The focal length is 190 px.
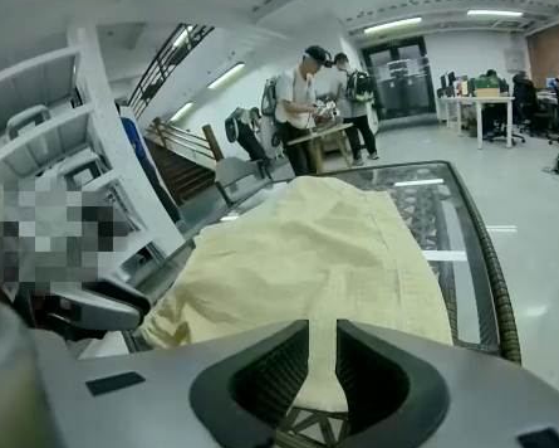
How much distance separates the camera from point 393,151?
276.6cm

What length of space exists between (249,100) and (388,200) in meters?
5.06

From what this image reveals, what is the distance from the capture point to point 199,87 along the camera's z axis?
4.54 m

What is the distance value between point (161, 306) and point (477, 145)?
3.83 meters

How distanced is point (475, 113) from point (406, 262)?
4.80 meters

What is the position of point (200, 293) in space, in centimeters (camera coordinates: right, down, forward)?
(-10.7, 9.0, 24.2)

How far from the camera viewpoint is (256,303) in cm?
21.2

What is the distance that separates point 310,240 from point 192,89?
6200 mm

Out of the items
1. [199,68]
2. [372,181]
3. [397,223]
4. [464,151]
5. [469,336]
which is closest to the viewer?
[469,336]

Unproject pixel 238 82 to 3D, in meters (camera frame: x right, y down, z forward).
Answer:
(-1.147, -3.466, 4.178)

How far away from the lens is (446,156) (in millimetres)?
1911

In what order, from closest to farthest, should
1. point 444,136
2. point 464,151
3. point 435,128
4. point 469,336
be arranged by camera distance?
1. point 469,336
2. point 464,151
3. point 444,136
4. point 435,128

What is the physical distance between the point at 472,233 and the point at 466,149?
10.545 ft

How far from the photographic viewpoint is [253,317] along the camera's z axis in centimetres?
19.8

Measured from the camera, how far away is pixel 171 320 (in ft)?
0.76

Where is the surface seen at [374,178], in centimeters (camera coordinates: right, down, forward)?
(23.7, -11.9, 43.4)

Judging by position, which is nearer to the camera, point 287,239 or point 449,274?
point 449,274

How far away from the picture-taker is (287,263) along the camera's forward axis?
25.3 cm

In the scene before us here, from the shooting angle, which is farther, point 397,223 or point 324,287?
point 397,223

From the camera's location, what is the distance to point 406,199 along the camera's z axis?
302 mm

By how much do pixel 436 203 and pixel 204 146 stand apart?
526.1 centimetres

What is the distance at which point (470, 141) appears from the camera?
2071 mm

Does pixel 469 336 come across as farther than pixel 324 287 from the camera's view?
No
